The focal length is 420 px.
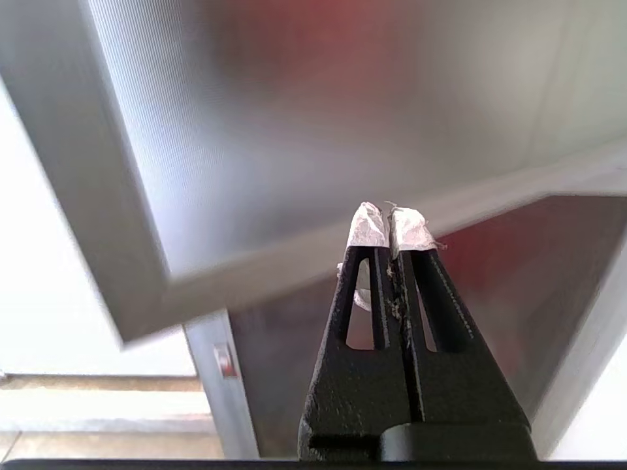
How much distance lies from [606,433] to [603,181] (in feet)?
1.56

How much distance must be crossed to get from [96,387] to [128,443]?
0.605 feet

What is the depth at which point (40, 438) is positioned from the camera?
1182mm

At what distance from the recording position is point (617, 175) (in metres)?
0.43

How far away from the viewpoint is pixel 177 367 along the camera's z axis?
107.5cm

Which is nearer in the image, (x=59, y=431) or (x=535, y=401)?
(x=535, y=401)

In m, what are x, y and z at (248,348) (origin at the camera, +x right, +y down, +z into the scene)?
(-0.099, 0.175, 0.659)

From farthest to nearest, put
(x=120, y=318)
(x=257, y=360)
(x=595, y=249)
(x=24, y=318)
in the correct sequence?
1. (x=24, y=318)
2. (x=257, y=360)
3. (x=595, y=249)
4. (x=120, y=318)

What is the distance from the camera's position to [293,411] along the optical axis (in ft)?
2.51

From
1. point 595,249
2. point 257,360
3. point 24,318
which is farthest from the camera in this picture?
point 24,318

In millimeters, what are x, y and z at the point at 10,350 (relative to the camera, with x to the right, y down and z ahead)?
(-732, 280, 1076)

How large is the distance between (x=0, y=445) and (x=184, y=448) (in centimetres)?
48.1

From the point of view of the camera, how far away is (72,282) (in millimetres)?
919

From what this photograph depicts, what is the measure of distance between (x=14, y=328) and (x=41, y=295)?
0.15 m

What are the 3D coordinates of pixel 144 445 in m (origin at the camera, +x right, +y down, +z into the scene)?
(-0.447, 0.559, 1.146)

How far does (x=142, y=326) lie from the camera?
0.24m

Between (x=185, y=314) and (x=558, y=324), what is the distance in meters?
0.57

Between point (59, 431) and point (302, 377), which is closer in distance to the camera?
point (302, 377)

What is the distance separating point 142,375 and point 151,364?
61 mm

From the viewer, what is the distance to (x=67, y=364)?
1.09m

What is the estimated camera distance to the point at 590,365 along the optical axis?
647mm

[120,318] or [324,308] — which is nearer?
[120,318]

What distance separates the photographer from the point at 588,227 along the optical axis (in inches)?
18.92
